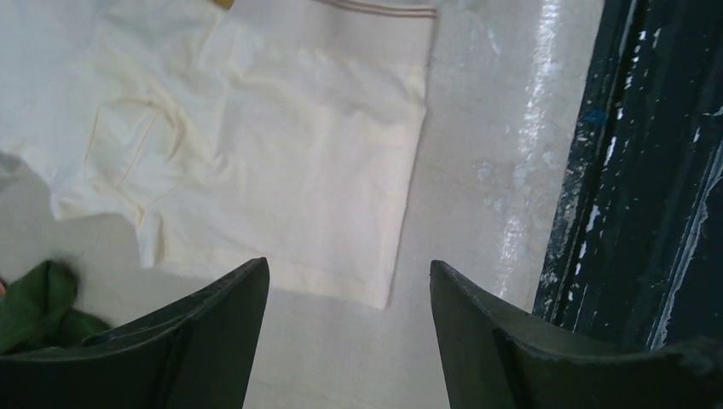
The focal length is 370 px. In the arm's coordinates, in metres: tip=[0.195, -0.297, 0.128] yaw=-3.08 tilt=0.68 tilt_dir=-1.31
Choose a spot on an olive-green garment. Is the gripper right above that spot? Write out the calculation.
Olive-green garment: at (41, 323)
Going straight down, the gripper lands at: (381, 211)
Gap right in the picture: about -0.251 m
Gap up in the picture: about -0.088 m
Picture right, in the arm's axes = (cos(yaw), sin(yaw)) = (cos(-3.08), sin(-3.08)) = (-0.998, -0.062)
Picture up, in the arm's axes = (-sin(yaw), cos(yaw)) = (0.062, -0.998)
Move = gap right * picture right + gap up * picture up = -0.251 * (-0.998, -0.062) + (-0.088) * (0.062, -0.998) = (0.245, 0.103) m
Target = tip + move = (0.195, -0.297) + (0.245, 0.103) = (0.440, -0.194) m
Length of the move = sqrt(0.245^2 + 0.103^2) = 0.266 m
Lined up (within 0.02 m)? 0.266 >= 0.02, so no
